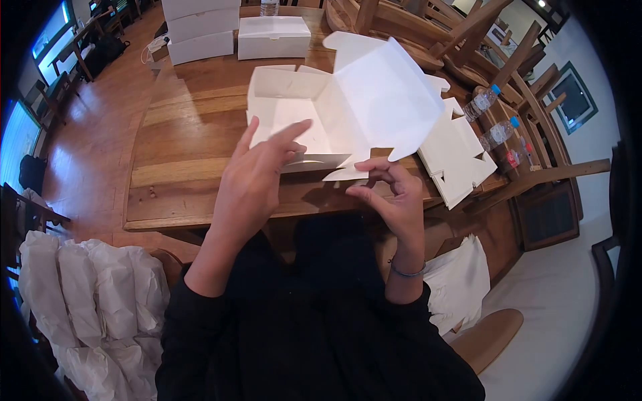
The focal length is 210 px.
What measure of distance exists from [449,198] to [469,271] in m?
0.416

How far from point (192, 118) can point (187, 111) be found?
0.025 metres

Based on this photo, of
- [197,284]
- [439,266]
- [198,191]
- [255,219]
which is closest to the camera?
[255,219]

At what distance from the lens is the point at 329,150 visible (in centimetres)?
34.6

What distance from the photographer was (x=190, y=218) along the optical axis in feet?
0.867

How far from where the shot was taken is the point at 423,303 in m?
0.428

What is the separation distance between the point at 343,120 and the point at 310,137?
0.062 metres

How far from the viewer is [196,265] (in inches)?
9.17

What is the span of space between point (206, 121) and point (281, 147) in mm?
230

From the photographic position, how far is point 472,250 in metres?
0.553

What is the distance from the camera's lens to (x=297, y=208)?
0.986ft

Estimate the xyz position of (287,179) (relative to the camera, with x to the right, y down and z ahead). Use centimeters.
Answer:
(-3.8, -2.2, 29.7)

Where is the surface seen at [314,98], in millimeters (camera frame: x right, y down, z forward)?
(3, -193, 377)

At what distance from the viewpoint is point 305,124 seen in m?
0.201

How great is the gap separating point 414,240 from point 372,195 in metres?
0.093

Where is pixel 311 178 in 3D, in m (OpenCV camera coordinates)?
(-0.002, -0.025, 0.310)

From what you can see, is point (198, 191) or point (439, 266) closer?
point (198, 191)

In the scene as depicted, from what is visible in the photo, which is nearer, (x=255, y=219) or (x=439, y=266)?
(x=255, y=219)

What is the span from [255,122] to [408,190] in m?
0.206

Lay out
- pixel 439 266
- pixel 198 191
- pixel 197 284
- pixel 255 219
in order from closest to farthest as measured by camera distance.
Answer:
1. pixel 255 219
2. pixel 197 284
3. pixel 198 191
4. pixel 439 266

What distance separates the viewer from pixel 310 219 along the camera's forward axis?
58.6 centimetres

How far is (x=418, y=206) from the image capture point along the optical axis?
0.805 ft
